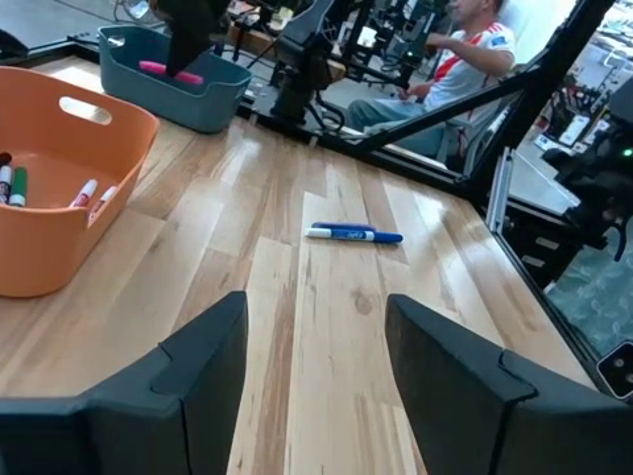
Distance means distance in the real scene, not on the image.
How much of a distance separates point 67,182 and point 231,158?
0.749ft

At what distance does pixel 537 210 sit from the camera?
2.783 feet

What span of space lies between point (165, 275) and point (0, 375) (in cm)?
13.3

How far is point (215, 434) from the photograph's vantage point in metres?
0.07

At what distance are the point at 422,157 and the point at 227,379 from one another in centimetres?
80.3

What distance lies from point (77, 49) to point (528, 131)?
761 mm

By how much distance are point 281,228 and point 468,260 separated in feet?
0.88

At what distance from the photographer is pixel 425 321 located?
0.09m

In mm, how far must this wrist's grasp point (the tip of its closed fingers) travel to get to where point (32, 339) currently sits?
221

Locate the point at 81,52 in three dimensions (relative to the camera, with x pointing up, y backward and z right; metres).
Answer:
(0.309, -0.683, -0.392)

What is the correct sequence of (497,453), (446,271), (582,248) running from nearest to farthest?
1. (497,453)
2. (446,271)
3. (582,248)

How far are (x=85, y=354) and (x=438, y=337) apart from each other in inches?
9.38

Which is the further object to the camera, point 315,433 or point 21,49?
point 21,49

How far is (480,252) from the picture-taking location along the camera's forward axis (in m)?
0.61

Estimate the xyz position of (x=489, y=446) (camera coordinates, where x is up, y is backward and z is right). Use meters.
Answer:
(-0.032, -0.066, 0.026)

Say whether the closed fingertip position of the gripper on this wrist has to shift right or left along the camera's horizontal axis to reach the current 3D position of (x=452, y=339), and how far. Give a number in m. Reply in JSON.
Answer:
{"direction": "right", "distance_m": 0.023}

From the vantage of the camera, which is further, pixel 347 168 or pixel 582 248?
pixel 582 248

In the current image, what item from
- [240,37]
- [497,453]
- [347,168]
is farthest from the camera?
[240,37]

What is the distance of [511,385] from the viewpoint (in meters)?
0.06

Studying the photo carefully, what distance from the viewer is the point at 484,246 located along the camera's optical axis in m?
0.64

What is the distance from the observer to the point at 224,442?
78 millimetres

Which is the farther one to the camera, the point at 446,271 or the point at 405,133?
the point at 405,133

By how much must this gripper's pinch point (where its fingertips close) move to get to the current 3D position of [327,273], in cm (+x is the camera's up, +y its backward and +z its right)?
(-1.6, -31.4, 0.8)

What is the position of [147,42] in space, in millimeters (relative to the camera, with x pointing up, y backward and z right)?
(310, -663, -271)

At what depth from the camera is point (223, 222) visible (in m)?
0.43

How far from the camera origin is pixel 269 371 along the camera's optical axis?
295 mm

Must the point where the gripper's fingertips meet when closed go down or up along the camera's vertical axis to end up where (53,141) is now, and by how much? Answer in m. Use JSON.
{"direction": "up", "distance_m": 0.110}
